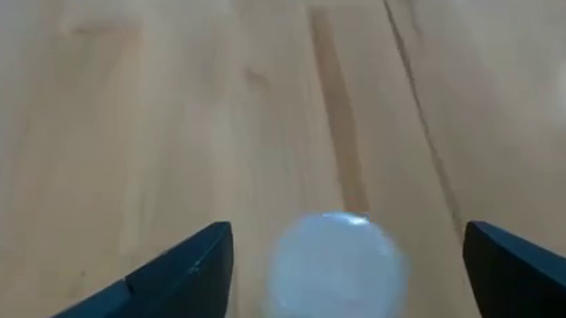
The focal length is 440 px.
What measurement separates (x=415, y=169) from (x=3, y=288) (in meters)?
0.162

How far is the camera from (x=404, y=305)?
15.6 centimetres

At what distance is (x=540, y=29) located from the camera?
24.2 cm

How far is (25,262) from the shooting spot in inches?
6.57

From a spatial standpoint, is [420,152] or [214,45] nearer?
[420,152]

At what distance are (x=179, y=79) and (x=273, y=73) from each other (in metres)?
0.045

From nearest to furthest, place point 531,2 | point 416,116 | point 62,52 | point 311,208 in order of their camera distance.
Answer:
point 311,208 < point 416,116 < point 62,52 < point 531,2

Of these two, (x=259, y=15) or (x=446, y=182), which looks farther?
(x=259, y=15)

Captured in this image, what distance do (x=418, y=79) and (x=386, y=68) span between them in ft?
0.055

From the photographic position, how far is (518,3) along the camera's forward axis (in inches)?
10.02

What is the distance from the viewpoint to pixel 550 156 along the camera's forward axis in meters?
0.193

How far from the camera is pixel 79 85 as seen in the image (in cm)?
21.5

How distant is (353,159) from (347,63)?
0.190 feet

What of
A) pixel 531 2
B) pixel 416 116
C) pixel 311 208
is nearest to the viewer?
pixel 311 208

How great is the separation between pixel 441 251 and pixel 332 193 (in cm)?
4.9

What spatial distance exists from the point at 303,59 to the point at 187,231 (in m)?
0.105

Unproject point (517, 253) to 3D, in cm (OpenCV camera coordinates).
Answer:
(4.6, 1.9, 8.4)

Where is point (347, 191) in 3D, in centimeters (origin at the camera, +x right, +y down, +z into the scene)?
(2.7, 1.4, 18.3)

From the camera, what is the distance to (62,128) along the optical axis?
0.201 meters

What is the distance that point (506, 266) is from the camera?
0.085 m

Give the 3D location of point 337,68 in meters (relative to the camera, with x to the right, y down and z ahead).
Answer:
(0.028, -0.045, 0.223)

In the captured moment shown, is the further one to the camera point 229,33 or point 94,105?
point 229,33

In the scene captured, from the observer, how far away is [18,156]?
0.193 m
